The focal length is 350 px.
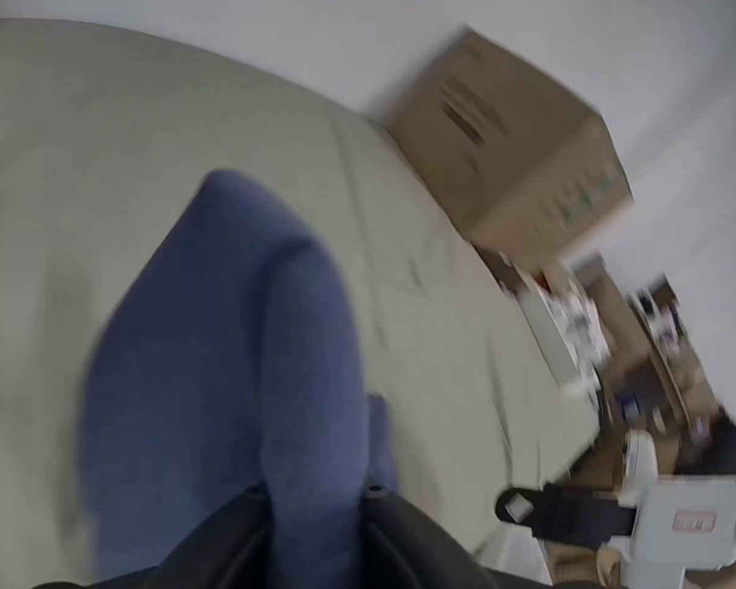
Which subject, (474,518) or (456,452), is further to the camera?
(456,452)

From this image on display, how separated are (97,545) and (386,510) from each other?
19.8 cm

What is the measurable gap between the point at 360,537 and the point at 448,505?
12.90 inches

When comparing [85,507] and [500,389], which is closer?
[85,507]

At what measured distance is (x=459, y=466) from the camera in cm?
38.5

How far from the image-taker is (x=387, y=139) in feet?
3.84

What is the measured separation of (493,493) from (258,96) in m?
0.92

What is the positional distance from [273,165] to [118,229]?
1.033 ft

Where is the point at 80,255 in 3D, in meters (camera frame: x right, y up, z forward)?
(-0.253, 0.042, 0.239)

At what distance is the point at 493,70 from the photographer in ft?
2.85

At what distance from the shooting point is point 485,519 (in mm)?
359

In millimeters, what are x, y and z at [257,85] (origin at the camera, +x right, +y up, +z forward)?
(-271, 561, 790)

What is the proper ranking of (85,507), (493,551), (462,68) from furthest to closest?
(462,68)
(493,551)
(85,507)

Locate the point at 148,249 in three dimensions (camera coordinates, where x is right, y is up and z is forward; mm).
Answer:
(-211, 48, 293)

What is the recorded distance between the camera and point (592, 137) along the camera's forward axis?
708 millimetres

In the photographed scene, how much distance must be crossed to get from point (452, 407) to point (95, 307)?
426 mm

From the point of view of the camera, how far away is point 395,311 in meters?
0.49

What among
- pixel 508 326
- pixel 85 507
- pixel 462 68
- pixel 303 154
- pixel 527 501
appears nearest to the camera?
pixel 85 507

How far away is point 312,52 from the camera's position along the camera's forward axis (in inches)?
34.83

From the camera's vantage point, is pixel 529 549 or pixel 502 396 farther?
pixel 502 396

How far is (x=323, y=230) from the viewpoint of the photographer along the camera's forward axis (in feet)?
1.66

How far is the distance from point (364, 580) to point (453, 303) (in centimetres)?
59.0

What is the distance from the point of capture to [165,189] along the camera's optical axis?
0.36m
